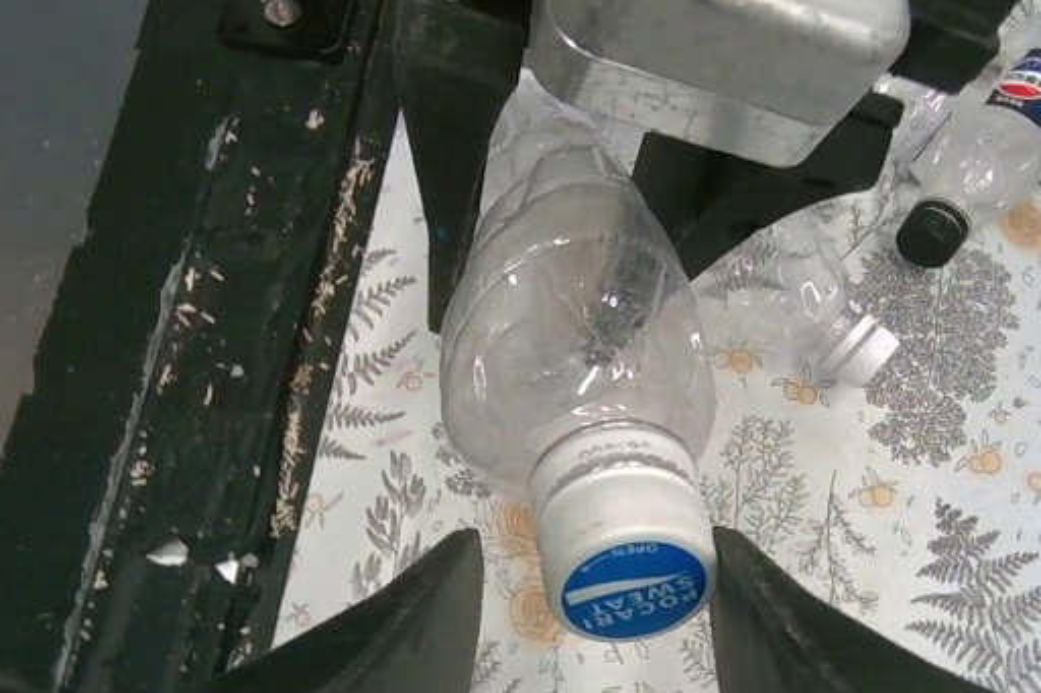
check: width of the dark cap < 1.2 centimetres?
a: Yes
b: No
b: No
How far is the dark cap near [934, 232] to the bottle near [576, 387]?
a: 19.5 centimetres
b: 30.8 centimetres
b: 30.8 centimetres
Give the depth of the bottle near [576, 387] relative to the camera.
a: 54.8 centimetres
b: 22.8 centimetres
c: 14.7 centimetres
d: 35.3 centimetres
c: 14.7 centimetres
